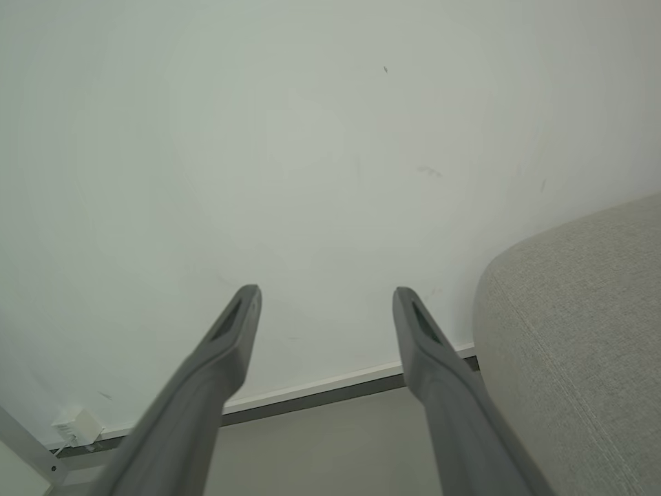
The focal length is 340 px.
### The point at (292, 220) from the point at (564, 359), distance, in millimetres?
My estimate is 440 mm.

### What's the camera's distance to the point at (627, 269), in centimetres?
29.5 cm.

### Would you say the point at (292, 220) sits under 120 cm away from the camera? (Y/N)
Y

